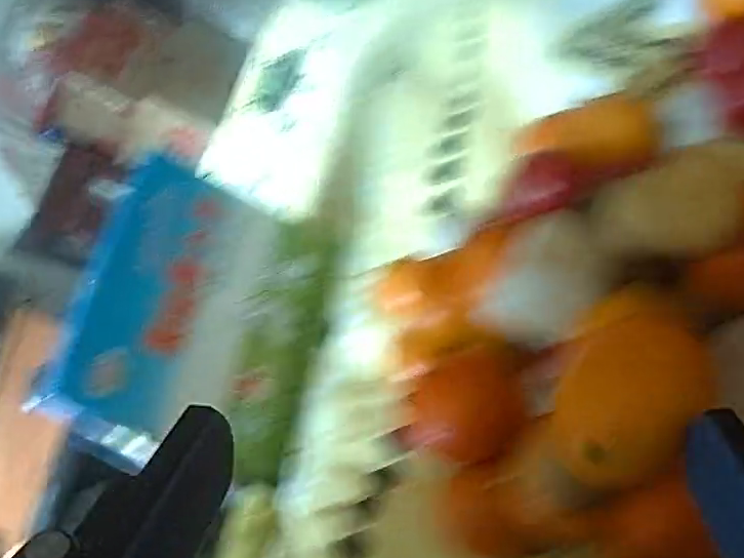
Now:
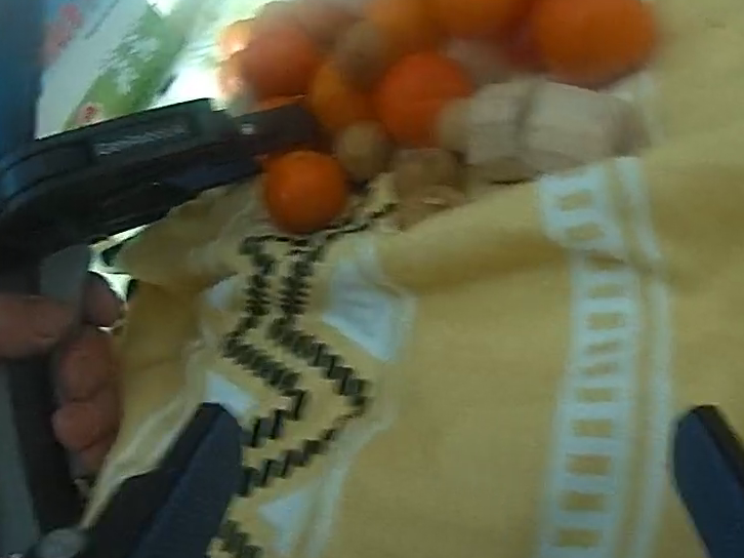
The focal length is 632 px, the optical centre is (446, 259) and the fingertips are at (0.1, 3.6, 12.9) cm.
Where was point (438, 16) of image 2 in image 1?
[679, 405]
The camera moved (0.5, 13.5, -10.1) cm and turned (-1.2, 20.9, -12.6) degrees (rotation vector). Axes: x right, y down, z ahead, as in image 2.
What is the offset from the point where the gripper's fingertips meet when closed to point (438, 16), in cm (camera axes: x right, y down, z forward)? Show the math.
Match in image 1: (679, 405)
Lens distortion: noticeable, but triangulation still works here
Corrected for the turn = (679, 405) rotated by (1.2, -20.9, 12.6) degrees = (407, 404)
Parallax in y = 404 − 16 = 388 px
Pixels from centre = 404 − 259 = 145 px
Depth = (focal length × move down − pixels from centre × move ahead) ÷ parallax = (632 × 13.5 − 145 × (-10.1)) ÷ 388 = (8532 − (-1464.5)) ÷ 388 = 9996.5 ÷ 388 = 25.8 cm
Right of the camera ≈ -0.4 cm
Down from the camera ≈ -10.4 cm
From the fingertips = (right, down, depth) − fingertips = (-0.4, -10.4, 25.8) − (0.1, 3.6, 12.9) = (-0.5, -14.0, 12.9) cm
Between the fingers? no
